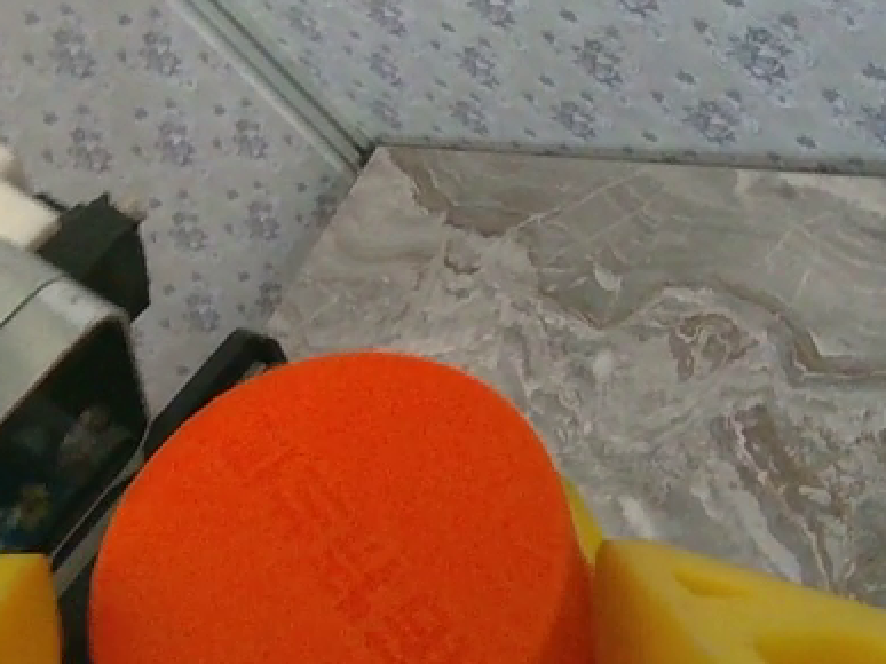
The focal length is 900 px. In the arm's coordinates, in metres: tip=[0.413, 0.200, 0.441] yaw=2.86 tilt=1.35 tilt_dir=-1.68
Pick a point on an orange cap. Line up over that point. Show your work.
Orange cap: pixel (342, 585)
Where the gripper would land: (322, 591)
Error right in the picture ~ 0.008 m
Error up in the picture ~ -0.005 m
Picture right, in the arm's axes = (cos(yaw), sin(yaw)) = (cos(2.86), sin(2.86)) = (-0.961, 0.278)
Picture up, in the arm's axes = (-sin(yaw), cos(yaw)) = (-0.278, -0.961)
Move = error right * picture right + error up * picture up = 0.008 * (-0.961, 0.278) + (-0.005) * (-0.278, -0.961) = (-0.006, 0.007) m
New position = tip + move = (0.413, 0.200) + (-0.006, 0.007) = (0.407, 0.207) m
Distance to move = sqrt((-0.006)**2 + 0.007**2) = 0.009 m
Lined up already (within 0.02 m)? 0.009 < 0.02, so yes
